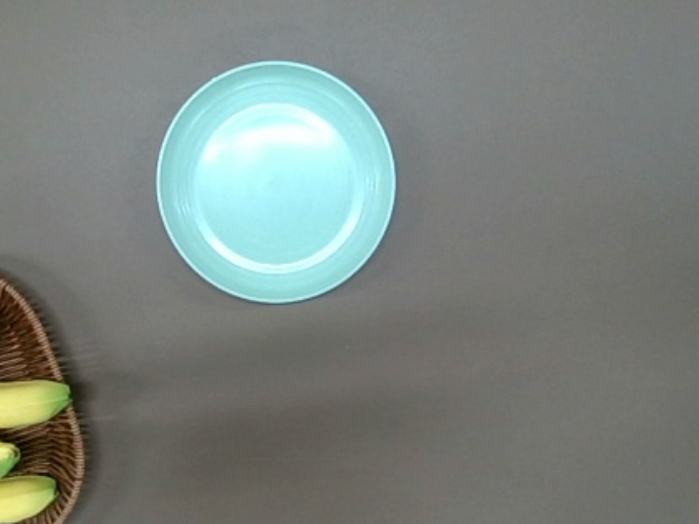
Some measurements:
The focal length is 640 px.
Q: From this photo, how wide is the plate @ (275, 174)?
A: 197 millimeters
